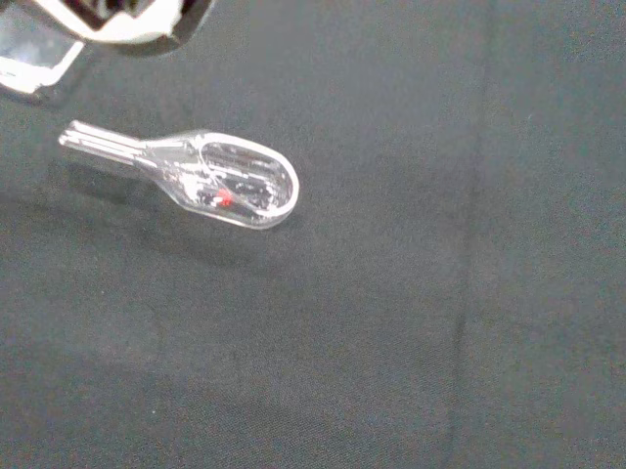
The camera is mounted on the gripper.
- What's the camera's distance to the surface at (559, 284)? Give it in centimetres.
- It's about 28.5 centimetres away.
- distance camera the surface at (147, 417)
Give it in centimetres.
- Close to 22.4 centimetres.
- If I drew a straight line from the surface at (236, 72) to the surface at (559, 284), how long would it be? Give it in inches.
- About 7.7 inches apart.
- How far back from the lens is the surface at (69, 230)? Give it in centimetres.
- Close to 25.7 centimetres.
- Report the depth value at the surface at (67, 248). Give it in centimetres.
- Maybe 25.2 centimetres.
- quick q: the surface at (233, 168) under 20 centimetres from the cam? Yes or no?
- No.
